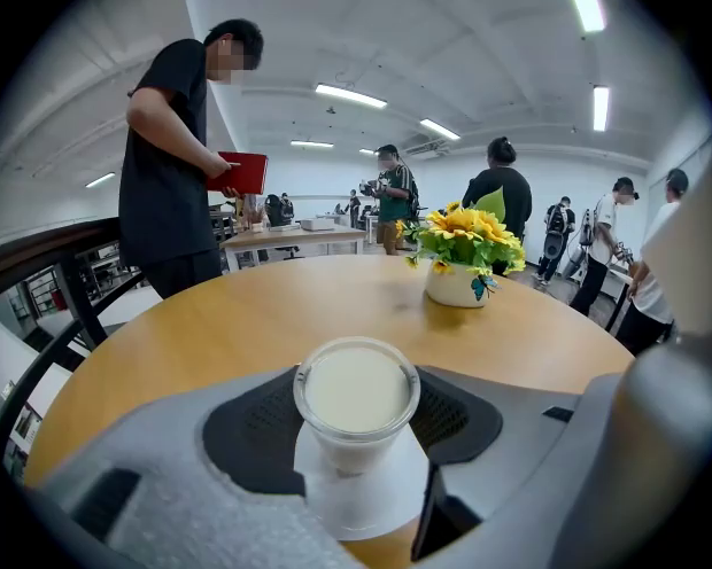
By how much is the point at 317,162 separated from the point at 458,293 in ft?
20.096

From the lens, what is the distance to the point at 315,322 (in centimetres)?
23.8

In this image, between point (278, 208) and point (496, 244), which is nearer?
point (496, 244)

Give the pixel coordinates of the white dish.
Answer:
[385, 512]

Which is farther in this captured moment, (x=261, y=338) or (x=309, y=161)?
(x=309, y=161)

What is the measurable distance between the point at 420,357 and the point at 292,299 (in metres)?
0.227

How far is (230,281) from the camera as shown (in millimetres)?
372

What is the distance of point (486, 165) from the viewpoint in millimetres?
3419

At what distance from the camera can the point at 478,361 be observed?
165 mm

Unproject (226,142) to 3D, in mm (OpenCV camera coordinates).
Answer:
(-1905, -2091, 1742)

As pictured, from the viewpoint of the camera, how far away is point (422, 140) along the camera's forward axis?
13.271 ft

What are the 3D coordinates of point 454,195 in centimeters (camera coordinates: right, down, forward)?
(293.1, -264.8, 441.8)

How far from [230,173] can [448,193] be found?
5.702 metres

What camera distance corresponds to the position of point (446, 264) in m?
0.249

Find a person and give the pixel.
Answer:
[177,163]

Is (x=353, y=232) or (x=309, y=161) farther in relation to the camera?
(x=309, y=161)

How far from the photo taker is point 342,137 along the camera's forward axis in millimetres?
4156

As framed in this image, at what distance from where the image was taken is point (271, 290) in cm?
33.1

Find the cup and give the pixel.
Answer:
[355, 392]

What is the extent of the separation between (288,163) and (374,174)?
9.781ft
